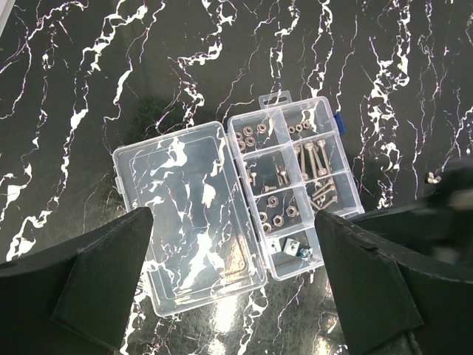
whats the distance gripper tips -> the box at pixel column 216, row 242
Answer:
217 mm, roughly.
